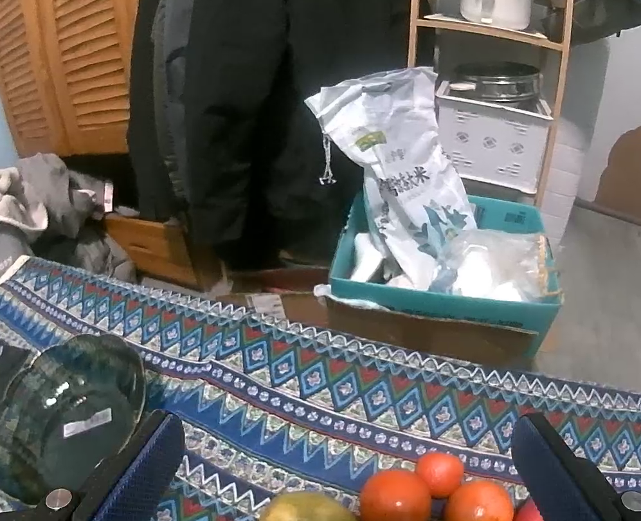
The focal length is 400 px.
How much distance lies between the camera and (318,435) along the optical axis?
37.3 cm

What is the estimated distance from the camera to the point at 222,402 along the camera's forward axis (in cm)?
38.8

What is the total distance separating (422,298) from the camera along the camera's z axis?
0.545 metres

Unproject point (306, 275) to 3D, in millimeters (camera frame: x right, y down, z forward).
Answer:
(-31, 34, 910)

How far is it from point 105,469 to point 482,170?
77.8 cm

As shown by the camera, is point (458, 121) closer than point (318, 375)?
No

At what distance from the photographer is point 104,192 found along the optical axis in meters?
1.058

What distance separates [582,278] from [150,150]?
4.096 feet

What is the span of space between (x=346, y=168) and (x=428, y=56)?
39.1 centimetres

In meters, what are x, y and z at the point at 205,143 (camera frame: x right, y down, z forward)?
(-0.189, -0.195, 0.614)

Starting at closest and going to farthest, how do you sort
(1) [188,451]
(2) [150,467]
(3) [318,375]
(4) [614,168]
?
(2) [150,467], (1) [188,451], (3) [318,375], (4) [614,168]

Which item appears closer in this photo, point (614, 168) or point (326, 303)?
point (326, 303)

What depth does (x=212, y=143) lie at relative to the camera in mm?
615

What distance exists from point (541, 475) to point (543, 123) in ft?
2.312

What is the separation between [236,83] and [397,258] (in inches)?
14.73

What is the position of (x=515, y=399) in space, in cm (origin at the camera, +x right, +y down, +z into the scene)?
(20.7, 14.5, 36.6)

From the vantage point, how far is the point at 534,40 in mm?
566

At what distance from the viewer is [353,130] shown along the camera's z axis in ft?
1.823

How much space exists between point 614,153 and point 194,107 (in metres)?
1.508

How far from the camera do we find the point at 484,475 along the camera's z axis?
0.322m

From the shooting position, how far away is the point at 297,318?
2.659 feet

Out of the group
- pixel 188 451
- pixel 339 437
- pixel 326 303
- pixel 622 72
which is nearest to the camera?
pixel 188 451

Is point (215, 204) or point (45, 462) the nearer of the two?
point (45, 462)
